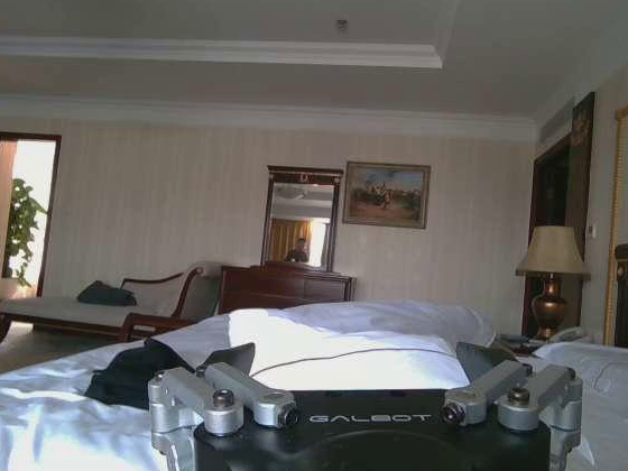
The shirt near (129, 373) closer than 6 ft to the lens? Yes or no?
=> Yes
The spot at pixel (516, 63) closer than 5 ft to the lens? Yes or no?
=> No
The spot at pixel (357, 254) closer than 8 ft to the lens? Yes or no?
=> No
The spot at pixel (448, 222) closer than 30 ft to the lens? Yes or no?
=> Yes
